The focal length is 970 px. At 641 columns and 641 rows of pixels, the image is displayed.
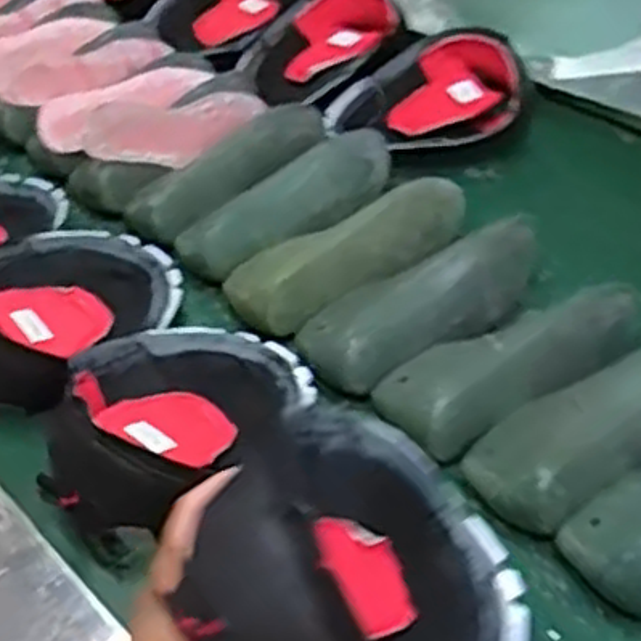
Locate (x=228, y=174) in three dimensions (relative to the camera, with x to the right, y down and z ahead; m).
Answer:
(-0.097, -0.148, 1.029)

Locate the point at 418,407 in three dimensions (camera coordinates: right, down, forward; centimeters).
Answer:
(7.5, 6.9, 77.7)

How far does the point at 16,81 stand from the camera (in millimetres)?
1148

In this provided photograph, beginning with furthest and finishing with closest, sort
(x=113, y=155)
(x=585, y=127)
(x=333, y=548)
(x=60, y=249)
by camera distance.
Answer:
1. (x=585, y=127)
2. (x=113, y=155)
3. (x=60, y=249)
4. (x=333, y=548)

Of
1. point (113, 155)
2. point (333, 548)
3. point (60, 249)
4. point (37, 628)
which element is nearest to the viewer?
point (333, 548)

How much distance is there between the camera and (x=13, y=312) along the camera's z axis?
83.9 centimetres

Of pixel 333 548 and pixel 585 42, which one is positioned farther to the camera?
pixel 585 42

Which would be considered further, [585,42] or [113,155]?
[585,42]

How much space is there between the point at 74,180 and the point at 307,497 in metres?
0.724

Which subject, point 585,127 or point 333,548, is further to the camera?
point 585,127

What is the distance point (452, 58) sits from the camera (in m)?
1.215

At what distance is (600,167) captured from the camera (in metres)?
1.096

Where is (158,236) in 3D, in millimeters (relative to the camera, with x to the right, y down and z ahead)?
(-167, -84, 1002)

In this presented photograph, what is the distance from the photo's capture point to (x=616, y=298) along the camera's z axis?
0.852 metres

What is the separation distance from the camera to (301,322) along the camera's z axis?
88.4 centimetres

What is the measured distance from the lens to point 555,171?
3.597 feet

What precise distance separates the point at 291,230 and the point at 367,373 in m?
0.210

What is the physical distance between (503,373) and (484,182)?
358 millimetres

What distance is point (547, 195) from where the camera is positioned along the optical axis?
1061mm

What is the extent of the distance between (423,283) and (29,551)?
15.86 inches

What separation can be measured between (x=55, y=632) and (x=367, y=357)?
34.7 cm

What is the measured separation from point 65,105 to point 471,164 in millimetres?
454

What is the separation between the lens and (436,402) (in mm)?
769
